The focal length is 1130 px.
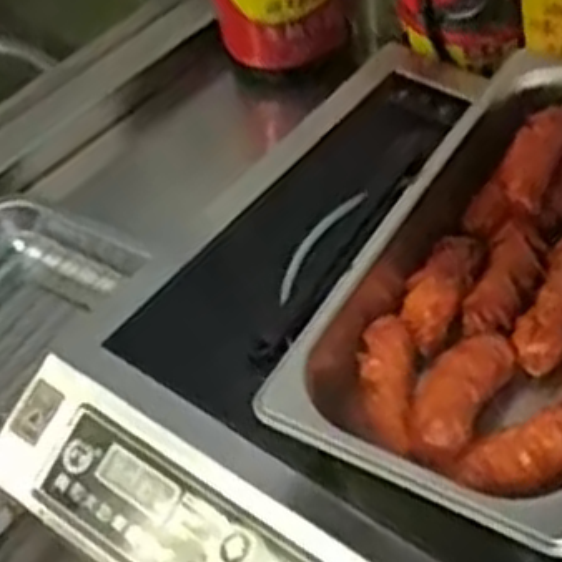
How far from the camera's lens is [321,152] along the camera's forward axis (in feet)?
2.563

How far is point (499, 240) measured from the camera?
0.658 m

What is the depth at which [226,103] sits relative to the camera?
39.56 inches

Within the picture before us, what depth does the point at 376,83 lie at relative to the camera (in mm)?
844

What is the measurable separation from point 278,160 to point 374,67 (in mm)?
128

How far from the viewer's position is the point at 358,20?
0.980 meters

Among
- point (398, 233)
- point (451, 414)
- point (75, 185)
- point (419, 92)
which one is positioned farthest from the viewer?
point (75, 185)

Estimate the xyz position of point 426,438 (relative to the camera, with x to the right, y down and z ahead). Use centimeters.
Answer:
(7.3, 7.9, 56.7)

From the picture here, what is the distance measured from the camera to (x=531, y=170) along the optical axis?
0.669 metres

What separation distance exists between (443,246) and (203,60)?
0.438 meters

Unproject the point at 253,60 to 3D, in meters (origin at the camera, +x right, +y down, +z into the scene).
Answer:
(-0.024, -0.195, 0.995)

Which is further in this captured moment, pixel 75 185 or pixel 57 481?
pixel 75 185

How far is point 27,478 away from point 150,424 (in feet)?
0.268

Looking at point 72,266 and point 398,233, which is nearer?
point 398,233

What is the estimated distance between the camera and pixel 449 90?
0.829 m

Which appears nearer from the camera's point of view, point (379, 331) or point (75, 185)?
point (379, 331)

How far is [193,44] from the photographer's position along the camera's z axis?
1027 millimetres

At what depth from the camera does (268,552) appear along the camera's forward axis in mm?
602

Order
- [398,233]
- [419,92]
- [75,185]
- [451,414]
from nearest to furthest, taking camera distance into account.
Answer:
[451,414]
[398,233]
[419,92]
[75,185]

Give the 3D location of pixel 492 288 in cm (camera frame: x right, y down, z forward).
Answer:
(12.3, 0.4, 64.7)

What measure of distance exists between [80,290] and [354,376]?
281 mm

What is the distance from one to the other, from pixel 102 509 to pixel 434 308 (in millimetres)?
218

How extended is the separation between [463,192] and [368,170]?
0.098m
